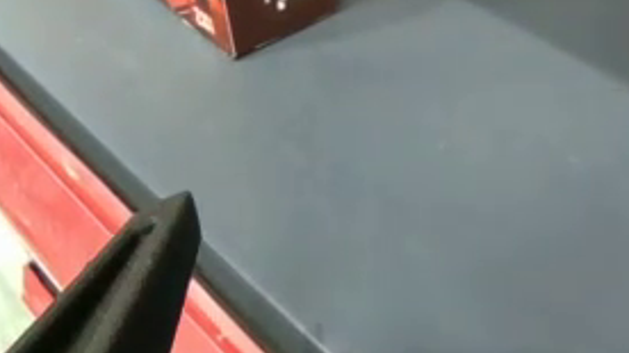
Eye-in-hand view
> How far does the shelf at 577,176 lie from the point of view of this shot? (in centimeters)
22
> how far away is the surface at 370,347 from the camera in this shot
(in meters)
0.19
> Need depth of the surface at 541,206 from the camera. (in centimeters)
22
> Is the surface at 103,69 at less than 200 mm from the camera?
no
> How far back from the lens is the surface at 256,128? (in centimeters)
26
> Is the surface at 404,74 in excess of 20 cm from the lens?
yes
